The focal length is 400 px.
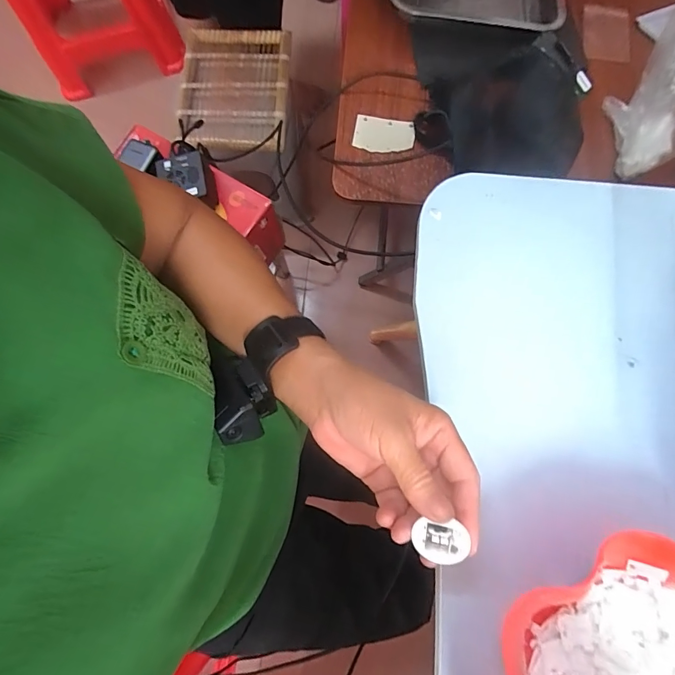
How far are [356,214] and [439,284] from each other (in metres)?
0.74

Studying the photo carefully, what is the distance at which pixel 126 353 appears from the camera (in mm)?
201

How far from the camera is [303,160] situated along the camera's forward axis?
3.380ft

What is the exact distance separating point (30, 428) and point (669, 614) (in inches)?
15.25

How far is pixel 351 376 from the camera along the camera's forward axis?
0.26 metres

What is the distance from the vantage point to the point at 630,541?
24.9cm

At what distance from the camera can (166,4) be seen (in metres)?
1.11

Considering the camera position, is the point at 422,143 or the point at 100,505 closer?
the point at 100,505

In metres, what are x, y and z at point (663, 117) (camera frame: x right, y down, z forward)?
(0.403, -0.272, 0.497)

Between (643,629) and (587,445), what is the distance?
11.9cm

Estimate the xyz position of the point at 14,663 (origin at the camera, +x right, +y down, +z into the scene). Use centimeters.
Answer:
(-13.4, 13.5, 16.7)

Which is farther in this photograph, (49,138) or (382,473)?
(382,473)

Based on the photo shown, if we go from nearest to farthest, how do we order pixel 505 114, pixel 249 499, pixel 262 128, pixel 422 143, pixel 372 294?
pixel 249 499
pixel 505 114
pixel 422 143
pixel 262 128
pixel 372 294

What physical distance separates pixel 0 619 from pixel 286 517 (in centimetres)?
23.1

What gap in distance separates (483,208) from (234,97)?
744mm

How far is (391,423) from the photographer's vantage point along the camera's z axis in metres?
0.24

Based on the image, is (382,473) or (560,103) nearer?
(382,473)

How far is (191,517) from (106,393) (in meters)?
0.11

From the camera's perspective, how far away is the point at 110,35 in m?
1.14

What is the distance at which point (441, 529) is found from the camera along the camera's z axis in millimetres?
236

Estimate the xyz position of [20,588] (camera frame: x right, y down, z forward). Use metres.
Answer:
(-0.136, 0.108, 0.173)

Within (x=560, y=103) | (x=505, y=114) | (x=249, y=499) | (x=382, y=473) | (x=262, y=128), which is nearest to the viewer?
(x=382, y=473)

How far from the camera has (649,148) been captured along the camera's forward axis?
0.52 meters
